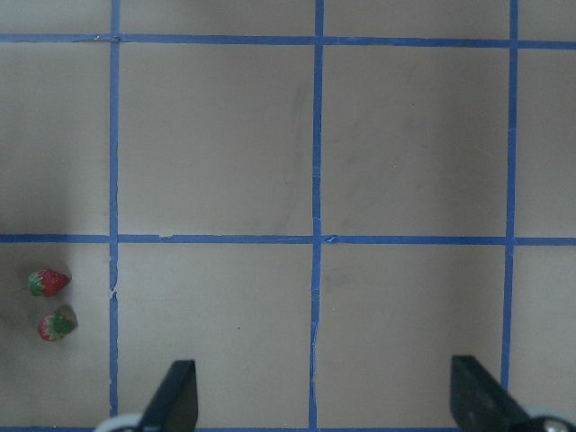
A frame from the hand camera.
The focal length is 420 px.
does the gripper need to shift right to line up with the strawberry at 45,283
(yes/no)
no
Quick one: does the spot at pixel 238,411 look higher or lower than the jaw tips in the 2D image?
In the 2D image, the spot at pixel 238,411 appears lower than the jaw tips.
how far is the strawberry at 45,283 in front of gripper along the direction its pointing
31.0 cm along the approach axis.
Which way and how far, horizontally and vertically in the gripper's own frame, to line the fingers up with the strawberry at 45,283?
You'd move 29.5 cm left and 5.0 cm down.
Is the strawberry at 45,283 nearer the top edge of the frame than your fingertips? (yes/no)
Yes.
